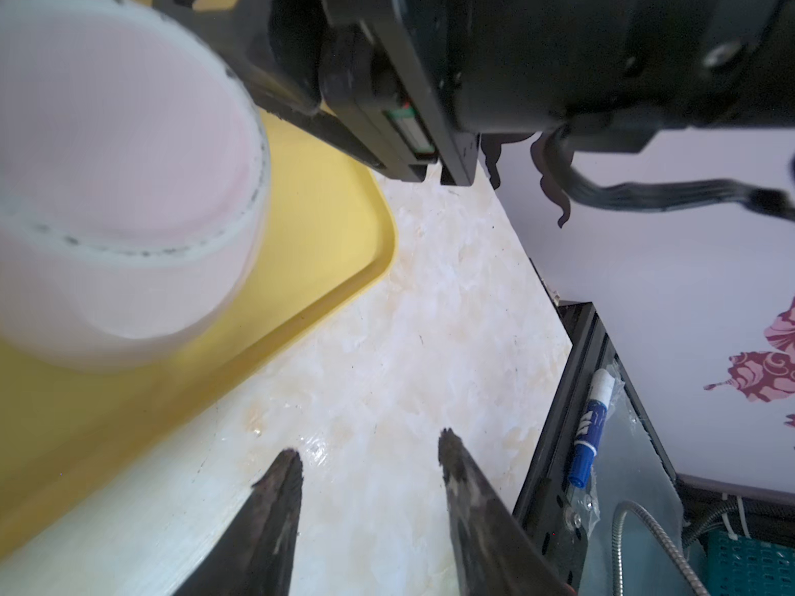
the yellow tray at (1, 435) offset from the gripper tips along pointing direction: 2 cm
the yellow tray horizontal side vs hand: left
